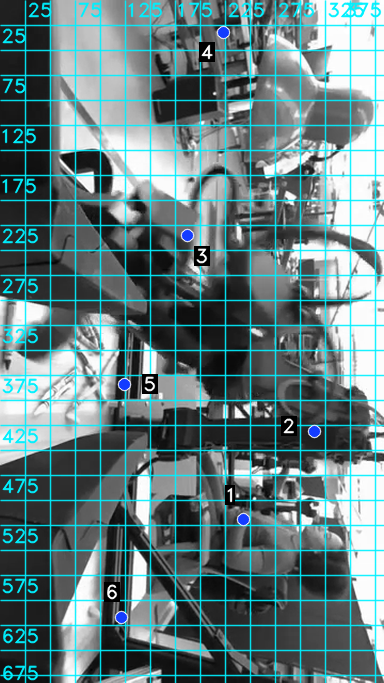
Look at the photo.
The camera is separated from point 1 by 64.4 in.
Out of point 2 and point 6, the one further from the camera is point 6.
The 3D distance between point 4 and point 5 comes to 156.9 in.
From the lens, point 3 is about 9.3 in away.
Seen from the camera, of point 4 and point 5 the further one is point 4.
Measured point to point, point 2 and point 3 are 14.5 in apart.
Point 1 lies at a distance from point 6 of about 45.0 in.
